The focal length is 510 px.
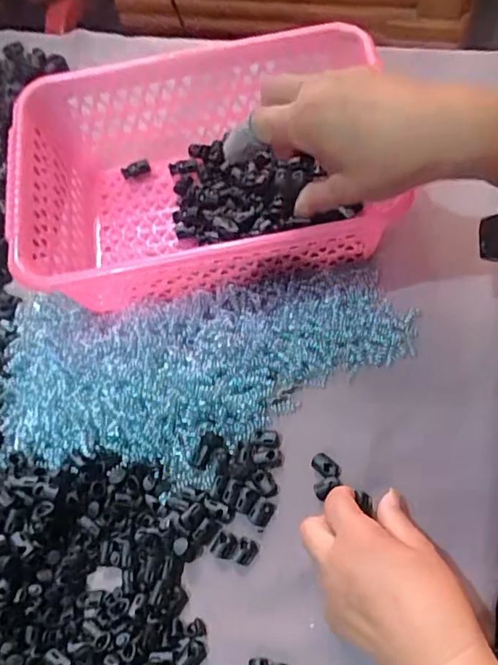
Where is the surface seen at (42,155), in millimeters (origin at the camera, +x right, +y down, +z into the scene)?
(-170, -136, 531)

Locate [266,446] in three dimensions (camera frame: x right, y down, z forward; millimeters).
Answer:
(15, 93, 393)

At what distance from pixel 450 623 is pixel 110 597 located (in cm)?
24.7

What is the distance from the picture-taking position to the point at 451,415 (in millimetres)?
382

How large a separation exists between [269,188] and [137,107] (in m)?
0.16

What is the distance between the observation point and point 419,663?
0.730 feet

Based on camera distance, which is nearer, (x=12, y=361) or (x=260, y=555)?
(x=260, y=555)

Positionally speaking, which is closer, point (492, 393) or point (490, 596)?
point (490, 596)

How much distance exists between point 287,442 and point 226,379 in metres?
0.07

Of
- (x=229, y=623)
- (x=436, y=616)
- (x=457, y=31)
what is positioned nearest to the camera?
(x=436, y=616)

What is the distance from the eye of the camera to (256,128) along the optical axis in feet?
1.31

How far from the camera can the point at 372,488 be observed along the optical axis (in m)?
0.36

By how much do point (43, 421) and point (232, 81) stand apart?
341 mm

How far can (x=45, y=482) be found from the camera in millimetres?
398

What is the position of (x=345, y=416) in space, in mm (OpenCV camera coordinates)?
(78, 71, 400)

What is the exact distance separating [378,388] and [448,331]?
0.245ft

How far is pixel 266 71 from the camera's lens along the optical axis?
1.744ft

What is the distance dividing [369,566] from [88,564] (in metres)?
0.23

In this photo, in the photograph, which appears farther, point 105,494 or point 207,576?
point 105,494

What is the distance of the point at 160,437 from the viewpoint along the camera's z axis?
40.3 centimetres

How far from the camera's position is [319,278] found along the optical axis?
18.41 inches

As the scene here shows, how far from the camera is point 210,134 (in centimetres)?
57.6

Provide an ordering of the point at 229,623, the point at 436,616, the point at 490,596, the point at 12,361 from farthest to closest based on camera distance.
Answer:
the point at 12,361, the point at 229,623, the point at 490,596, the point at 436,616
